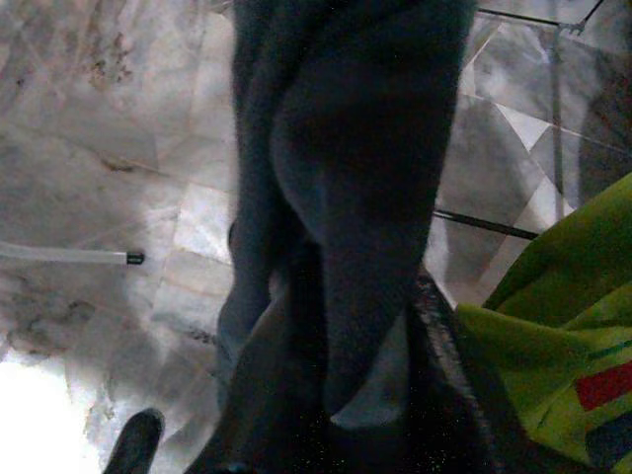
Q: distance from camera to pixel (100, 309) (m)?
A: It's about 0.751 m away.
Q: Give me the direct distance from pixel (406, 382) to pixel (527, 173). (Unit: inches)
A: The distance is about 35.7 in.
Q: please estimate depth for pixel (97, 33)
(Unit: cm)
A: It's roughly 95.2 cm from the lens.
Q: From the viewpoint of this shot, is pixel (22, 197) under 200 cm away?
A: Yes.
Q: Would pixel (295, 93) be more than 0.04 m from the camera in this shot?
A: Yes.
